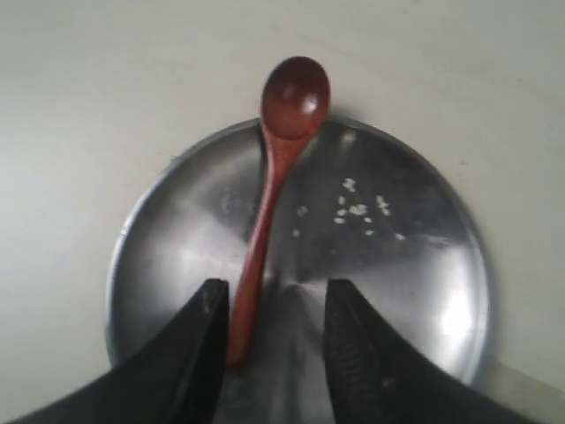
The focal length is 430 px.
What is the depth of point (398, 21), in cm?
30.8
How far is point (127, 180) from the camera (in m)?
0.265
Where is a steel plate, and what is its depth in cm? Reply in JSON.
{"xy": [367, 214], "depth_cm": 25.7}
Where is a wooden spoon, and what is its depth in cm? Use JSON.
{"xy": [295, 102], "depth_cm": 24.7}
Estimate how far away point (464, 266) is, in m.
0.241
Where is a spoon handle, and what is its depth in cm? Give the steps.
Position in the image: (245, 302)
Endpoints: (233, 370), (274, 161)
Size in pixels = √((274 − 233)² + (370 − 161)²) = 213 px
Actual size ≈ 11.2 cm
Depth = focal length × actual size / size in pixels = 430 × 11.2 / 213 = 22.6 cm
